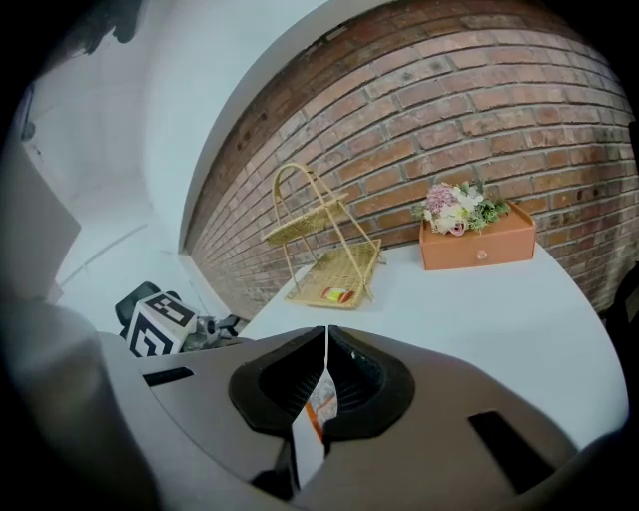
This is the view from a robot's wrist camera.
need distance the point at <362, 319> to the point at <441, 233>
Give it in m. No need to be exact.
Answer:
Estimated: 0.25 meters.
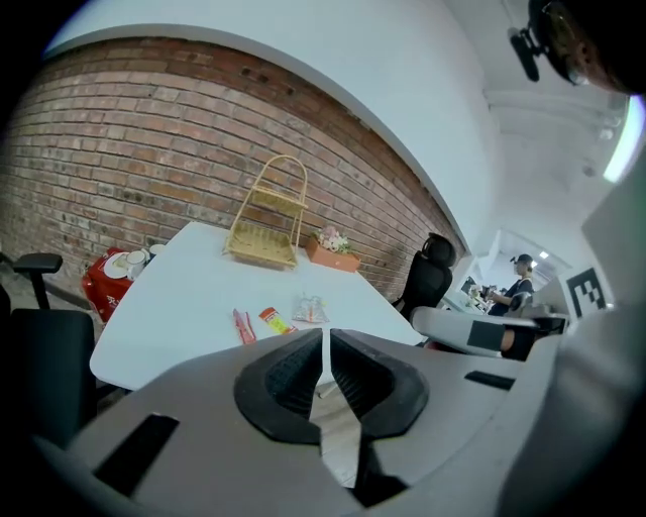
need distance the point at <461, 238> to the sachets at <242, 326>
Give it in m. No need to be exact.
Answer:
Estimated: 2.29 meters.
